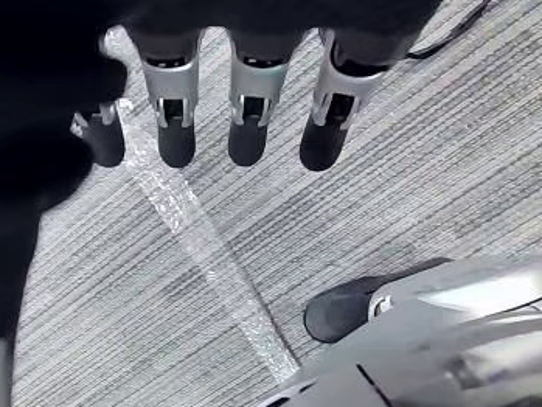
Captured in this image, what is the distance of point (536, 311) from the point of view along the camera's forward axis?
202mm

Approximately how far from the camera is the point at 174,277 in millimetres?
584

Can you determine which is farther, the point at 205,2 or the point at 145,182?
the point at 145,182

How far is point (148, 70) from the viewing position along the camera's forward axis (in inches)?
5.66

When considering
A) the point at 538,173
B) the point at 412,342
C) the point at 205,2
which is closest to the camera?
the point at 205,2

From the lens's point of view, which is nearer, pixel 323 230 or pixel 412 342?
pixel 412 342

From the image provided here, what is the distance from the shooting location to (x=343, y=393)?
5.22 inches

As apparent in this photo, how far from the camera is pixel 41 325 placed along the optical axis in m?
0.59

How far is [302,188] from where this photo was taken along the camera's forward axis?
1.890 feet

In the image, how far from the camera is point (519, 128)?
22.12 inches

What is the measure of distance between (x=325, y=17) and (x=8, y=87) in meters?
0.06

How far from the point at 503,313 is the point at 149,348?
46.4cm

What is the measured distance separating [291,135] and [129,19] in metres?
0.52

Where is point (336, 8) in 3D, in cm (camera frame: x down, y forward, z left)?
(-3.3, 9.0, -1.0)

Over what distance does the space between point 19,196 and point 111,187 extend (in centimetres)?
57.8

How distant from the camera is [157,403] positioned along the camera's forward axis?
0.57 metres

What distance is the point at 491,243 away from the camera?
555 mm

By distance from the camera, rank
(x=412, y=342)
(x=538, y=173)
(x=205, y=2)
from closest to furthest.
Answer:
(x=205, y=2)
(x=412, y=342)
(x=538, y=173)

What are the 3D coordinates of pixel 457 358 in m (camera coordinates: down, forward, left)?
(0.047, 0.152, -0.055)

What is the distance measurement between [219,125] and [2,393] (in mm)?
545

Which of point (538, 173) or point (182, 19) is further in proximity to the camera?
point (538, 173)

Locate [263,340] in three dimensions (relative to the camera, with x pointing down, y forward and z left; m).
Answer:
(0.167, 0.569, 0.009)

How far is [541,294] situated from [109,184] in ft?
1.62
